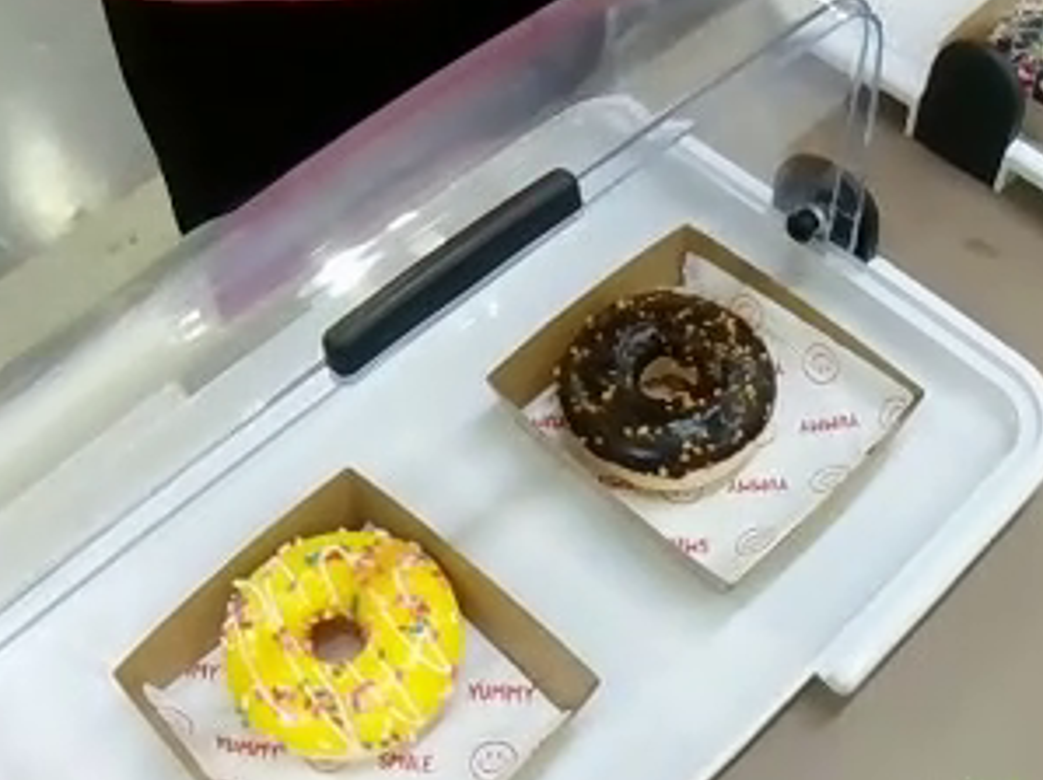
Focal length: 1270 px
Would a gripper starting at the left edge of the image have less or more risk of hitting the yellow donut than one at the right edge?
more
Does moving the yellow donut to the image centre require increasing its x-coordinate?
yes
